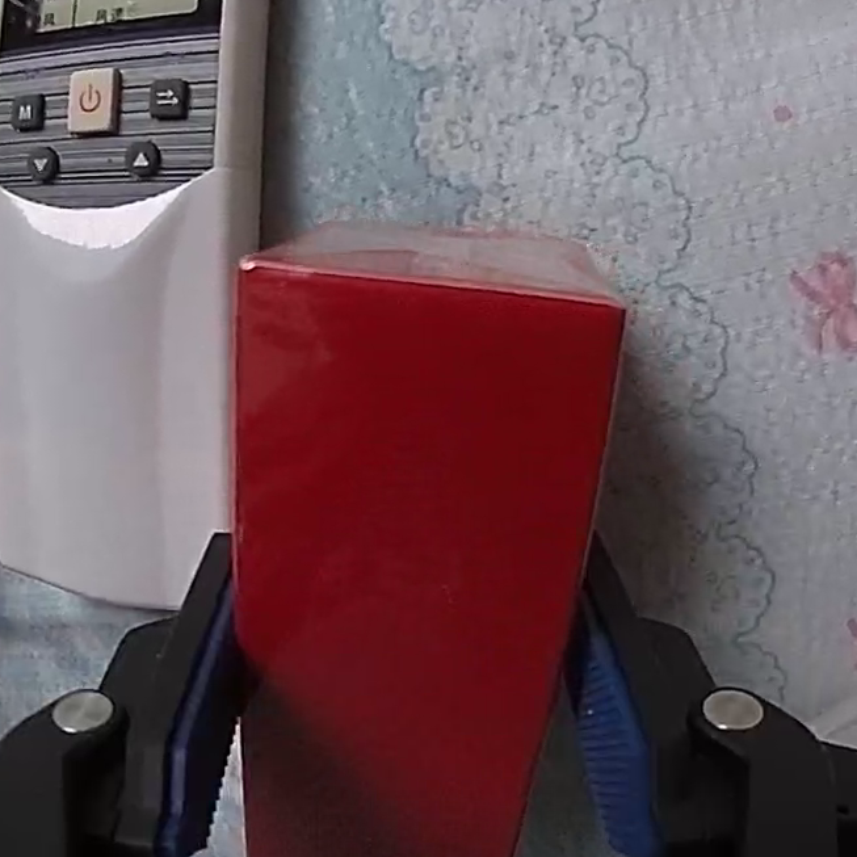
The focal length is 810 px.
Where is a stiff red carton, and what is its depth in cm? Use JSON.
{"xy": [425, 559], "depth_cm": 8.6}
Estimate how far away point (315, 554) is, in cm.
8.7
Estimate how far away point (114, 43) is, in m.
0.13
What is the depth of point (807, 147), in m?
0.11
